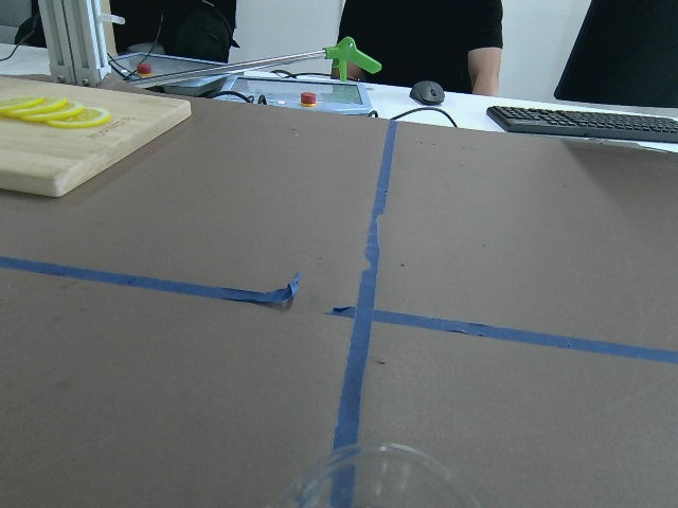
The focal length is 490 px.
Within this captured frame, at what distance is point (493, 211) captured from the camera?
0.414 m

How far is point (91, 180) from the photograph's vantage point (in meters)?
0.400

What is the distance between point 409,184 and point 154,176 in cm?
22.4

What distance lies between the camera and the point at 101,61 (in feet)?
2.005

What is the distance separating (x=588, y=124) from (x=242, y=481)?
106.0 cm

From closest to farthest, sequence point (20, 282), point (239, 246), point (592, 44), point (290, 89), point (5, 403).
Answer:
point (5, 403), point (20, 282), point (239, 246), point (592, 44), point (290, 89)

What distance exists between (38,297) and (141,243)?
0.072 meters

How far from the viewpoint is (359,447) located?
0.667 ft

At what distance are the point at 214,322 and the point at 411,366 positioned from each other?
10.7cm

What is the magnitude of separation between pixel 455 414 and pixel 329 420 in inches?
2.26

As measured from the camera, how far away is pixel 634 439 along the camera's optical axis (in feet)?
0.719

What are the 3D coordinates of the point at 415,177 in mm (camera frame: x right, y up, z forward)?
(72, 71, 465)

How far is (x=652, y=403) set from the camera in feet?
0.782

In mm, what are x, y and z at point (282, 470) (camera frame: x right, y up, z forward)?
(-23, -85, 191)

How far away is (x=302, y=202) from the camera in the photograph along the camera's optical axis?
39.7 cm

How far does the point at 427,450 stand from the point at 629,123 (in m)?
1.096

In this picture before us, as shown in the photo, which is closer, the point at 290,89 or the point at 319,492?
the point at 319,492

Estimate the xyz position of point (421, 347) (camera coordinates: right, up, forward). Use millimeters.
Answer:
(43, -51, 260)

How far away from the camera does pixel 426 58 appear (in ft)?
4.724

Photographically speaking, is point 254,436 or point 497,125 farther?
point 497,125

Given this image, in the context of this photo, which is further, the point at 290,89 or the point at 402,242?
the point at 290,89

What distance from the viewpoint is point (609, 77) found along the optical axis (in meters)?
0.632

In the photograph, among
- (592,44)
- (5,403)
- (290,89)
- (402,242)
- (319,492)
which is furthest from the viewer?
(290,89)
